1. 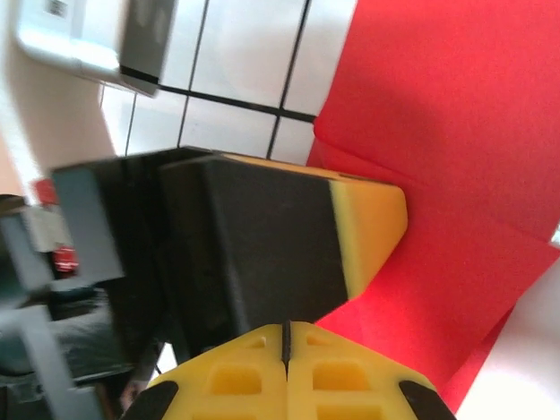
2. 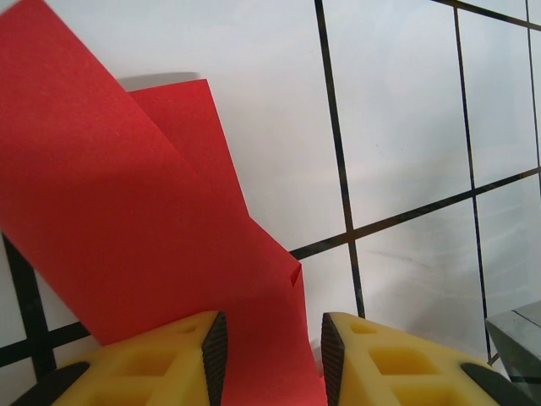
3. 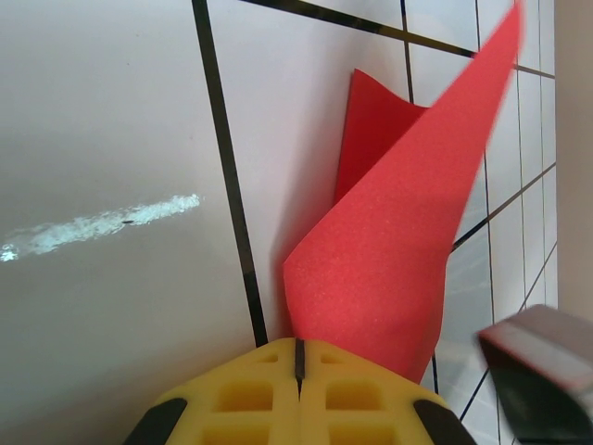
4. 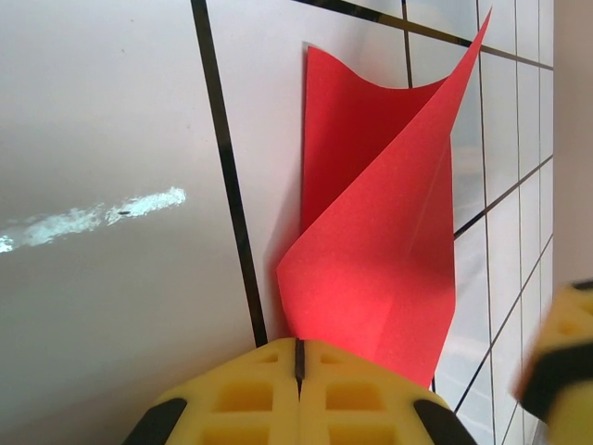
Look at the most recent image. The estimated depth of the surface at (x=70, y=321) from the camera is 61 mm.
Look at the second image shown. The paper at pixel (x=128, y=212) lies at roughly 78 mm from the camera.
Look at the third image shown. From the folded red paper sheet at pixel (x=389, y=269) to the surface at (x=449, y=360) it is 116 mm.
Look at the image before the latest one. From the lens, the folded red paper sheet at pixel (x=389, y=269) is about 106 mm away.
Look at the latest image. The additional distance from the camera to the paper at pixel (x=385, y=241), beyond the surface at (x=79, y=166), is 57 mm.
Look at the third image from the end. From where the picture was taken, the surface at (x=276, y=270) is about 104 mm away.
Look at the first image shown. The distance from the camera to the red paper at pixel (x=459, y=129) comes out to 114 mm.
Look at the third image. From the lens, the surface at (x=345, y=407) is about 74 mm away.
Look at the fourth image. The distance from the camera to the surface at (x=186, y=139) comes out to 76 mm.
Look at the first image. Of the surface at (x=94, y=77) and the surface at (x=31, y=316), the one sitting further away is the surface at (x=94, y=77).
